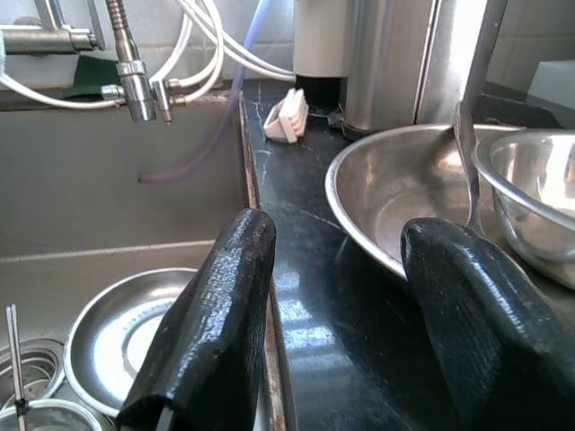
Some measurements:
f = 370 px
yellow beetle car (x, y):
yellow beetle car not found
dist the spot at [248, 233] to the spot at [248, 287] (millimetres):
19
wide steel bowl (x, y):
[395, 211]
sensor-to-spot at [106, 158] distance (millimetres):
473
